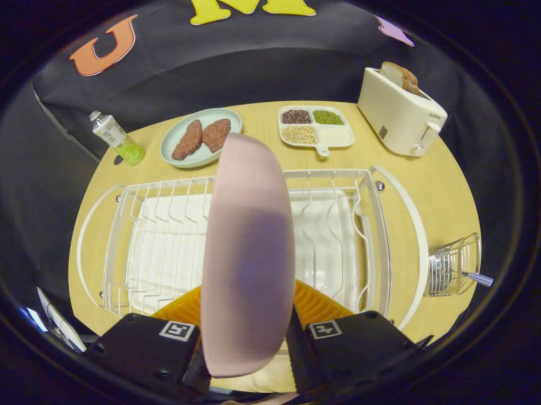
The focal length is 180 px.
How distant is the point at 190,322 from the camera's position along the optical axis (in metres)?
0.069

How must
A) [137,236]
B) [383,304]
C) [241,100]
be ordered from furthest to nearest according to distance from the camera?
[241,100] > [137,236] > [383,304]

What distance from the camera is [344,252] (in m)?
0.246

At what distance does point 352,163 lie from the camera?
0.331m

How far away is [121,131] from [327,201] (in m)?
0.460

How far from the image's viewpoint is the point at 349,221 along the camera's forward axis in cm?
26.5

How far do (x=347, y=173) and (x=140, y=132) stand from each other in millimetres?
672

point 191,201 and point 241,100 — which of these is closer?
point 191,201

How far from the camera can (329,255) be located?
24.7 cm

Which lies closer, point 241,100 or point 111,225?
point 111,225

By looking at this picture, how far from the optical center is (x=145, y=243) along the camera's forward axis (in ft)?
0.915

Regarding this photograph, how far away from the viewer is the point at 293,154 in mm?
352

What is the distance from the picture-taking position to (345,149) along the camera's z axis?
1.140 feet

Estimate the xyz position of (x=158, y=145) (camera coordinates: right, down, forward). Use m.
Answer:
(-0.316, -0.193, 0.423)

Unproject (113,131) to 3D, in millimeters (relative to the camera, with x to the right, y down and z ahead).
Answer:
(-330, -182, 247)

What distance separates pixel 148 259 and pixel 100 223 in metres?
0.252

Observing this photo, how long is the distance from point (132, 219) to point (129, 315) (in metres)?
0.340

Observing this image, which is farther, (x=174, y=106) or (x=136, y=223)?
(x=174, y=106)

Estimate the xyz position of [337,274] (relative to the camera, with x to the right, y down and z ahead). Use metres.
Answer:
(0.100, 0.119, 0.232)

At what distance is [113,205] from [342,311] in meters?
0.534

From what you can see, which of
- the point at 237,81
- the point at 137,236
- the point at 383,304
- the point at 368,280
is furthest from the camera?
the point at 237,81

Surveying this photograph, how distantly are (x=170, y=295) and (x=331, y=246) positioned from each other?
10.96 inches

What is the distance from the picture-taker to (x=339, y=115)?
38.8 centimetres
